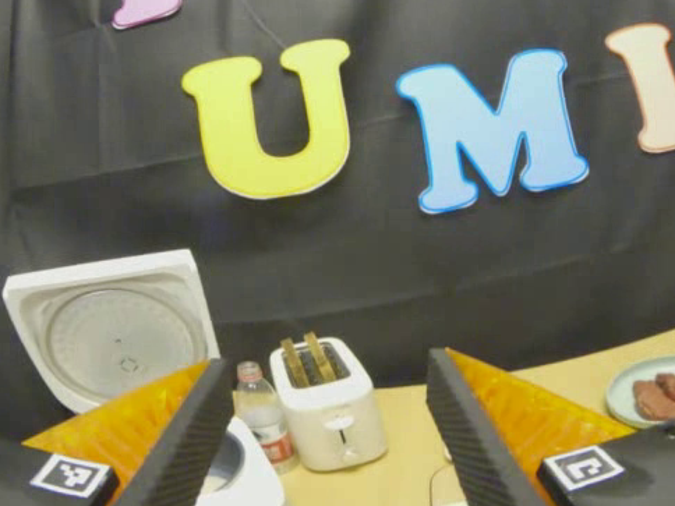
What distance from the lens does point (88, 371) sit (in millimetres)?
537

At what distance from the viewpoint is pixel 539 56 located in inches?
30.91

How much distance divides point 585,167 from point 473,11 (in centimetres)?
45.0

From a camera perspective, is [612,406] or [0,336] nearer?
[612,406]

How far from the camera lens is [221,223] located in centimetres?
92.3

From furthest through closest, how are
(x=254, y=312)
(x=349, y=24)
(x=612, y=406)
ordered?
(x=254, y=312), (x=349, y=24), (x=612, y=406)

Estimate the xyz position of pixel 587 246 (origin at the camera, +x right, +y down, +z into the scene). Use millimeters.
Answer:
(530, 10, 848)

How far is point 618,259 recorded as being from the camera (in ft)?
2.764

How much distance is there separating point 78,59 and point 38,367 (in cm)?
86.3

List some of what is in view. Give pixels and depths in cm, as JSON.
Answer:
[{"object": "small bottle", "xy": [264, 411], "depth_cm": 64.5}, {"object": "pale plate", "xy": [622, 397], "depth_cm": 60.4}, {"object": "cream toaster", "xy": [334, 404], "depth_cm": 59.4}]

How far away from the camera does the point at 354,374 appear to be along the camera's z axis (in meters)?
0.648

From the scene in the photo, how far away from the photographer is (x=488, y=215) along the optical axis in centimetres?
86.6

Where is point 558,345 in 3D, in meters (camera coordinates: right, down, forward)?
(0.490, 0.259, 0.906)

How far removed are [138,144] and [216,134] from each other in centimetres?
19.8

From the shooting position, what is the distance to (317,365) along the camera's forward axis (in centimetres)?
68.8

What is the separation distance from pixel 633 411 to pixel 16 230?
1366 mm

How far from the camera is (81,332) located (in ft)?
1.672

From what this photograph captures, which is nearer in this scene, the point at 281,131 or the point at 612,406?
the point at 612,406
